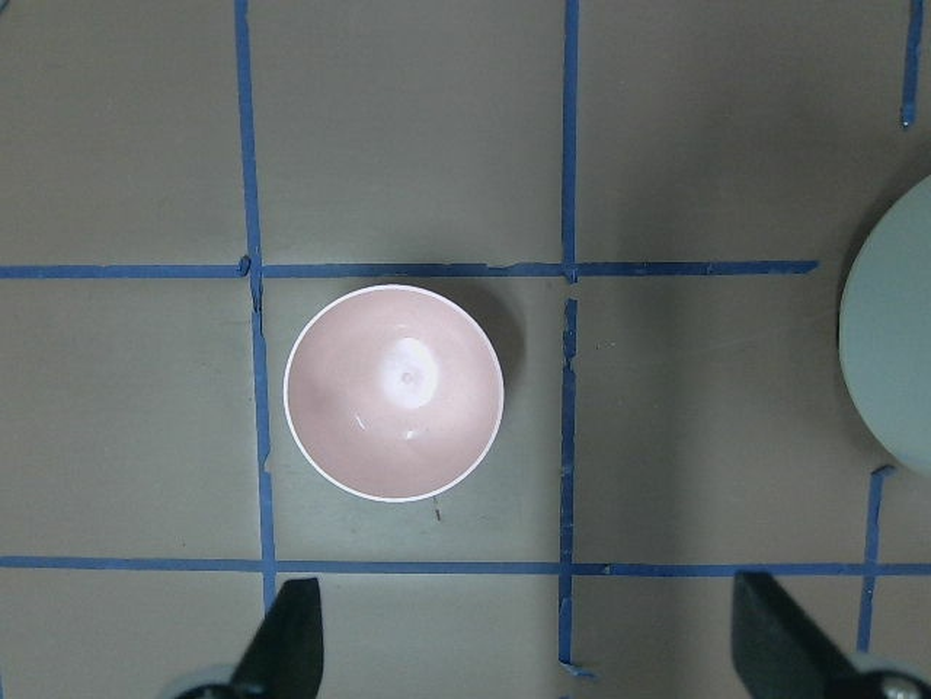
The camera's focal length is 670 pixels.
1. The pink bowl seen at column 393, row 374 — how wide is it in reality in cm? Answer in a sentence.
The span of the pink bowl seen at column 393, row 374 from edge to edge is 14.9 cm.
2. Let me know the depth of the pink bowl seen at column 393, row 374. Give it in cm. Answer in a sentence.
Along the camera's viewing axis, the pink bowl seen at column 393, row 374 is 51.6 cm out.
